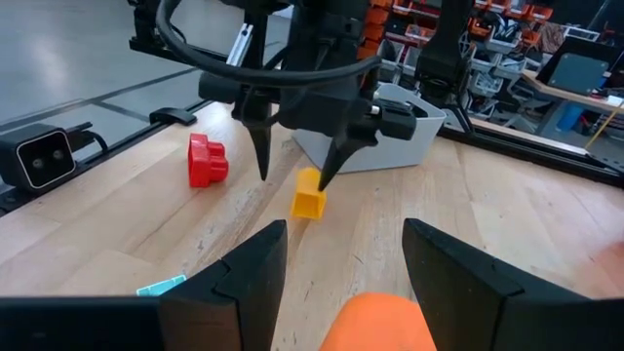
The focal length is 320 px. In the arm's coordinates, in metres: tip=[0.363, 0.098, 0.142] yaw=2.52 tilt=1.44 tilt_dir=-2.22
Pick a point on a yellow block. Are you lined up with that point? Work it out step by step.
Yellow block: pixel (310, 199)
Spot straight below the gripper: below the picture
Offset right in the picture ≈ 0.005 m
Offset up in the picture ≈ 0.179 m
Picture right, in the arm's axes = (cos(yaw), sin(yaw)) = (cos(2.52), sin(2.52)) = (-0.813, 0.582)
Picture up, in the arm's axes = (-sin(yaw), cos(yaw)) = (-0.582, -0.813)
Move = offset right × picture right + offset up × picture up = 0.005 × (-0.813, 0.582) + 0.179 × (-0.582, -0.813) = (-0.108, -0.143) m
New position = tip + move = (0.363, 0.098) + (-0.108, -0.143) = (0.255, -0.045) m
Distance to move = √((-0.108)² + (-0.143)²) = 0.179 m
Lined up (within 0.02 m)? 0.179 ≥ 0.02, so no
